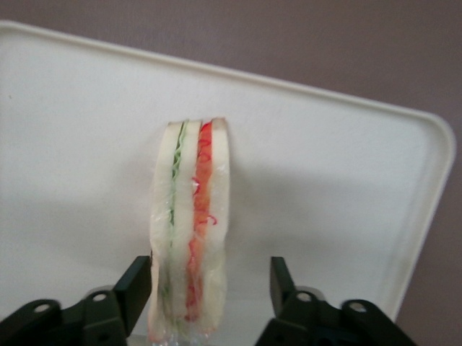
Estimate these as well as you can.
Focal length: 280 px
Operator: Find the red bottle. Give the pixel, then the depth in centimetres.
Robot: I'd need a view that shows the red bottle, and this one doesn't.
Operator: How far must the end effector travel sideways and vertically to aim directly at the tray located at <86, 143> in centimetres? A rough figure will do. Answer in a sentence.
Robot: Jog 10 cm left and 7 cm up.
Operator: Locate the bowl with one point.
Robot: This image doesn't seem to have a bowl in it.
